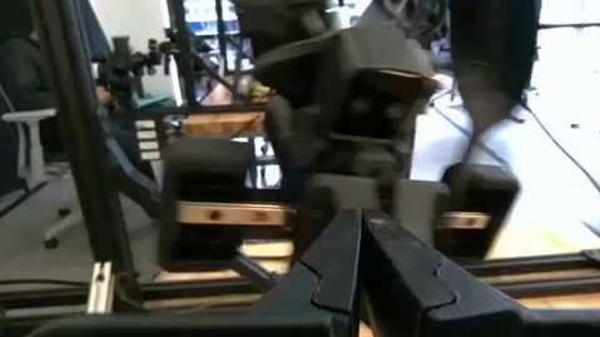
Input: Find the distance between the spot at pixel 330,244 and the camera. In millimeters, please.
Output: Estimated at 82 mm.
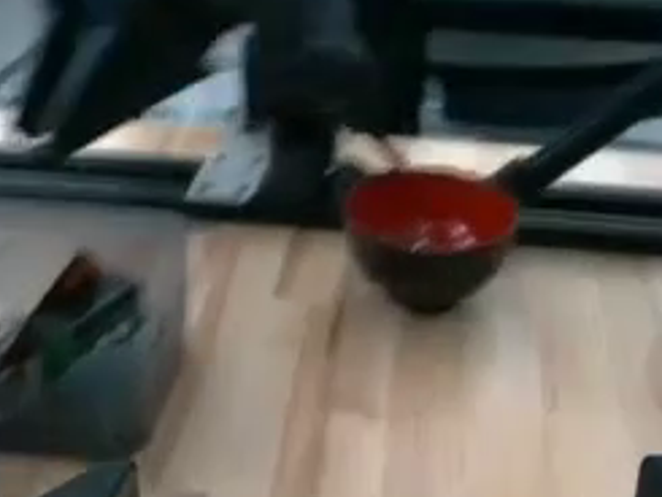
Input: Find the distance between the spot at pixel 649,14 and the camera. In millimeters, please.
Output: Estimated at 1090 mm.
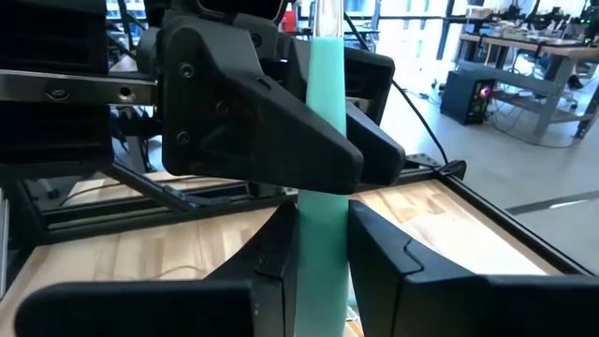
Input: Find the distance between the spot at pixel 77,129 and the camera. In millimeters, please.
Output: Estimated at 116 mm.
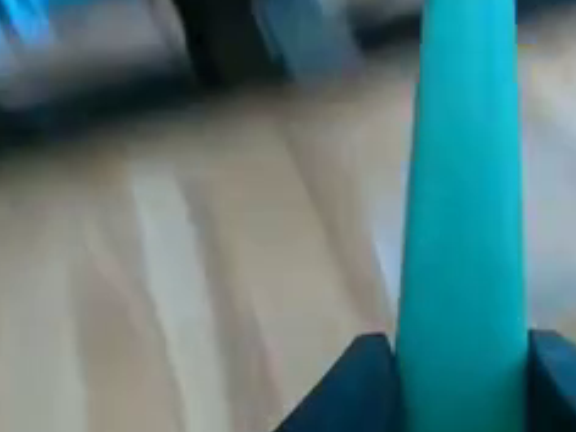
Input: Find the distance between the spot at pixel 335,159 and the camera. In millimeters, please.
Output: Estimated at 500 mm.
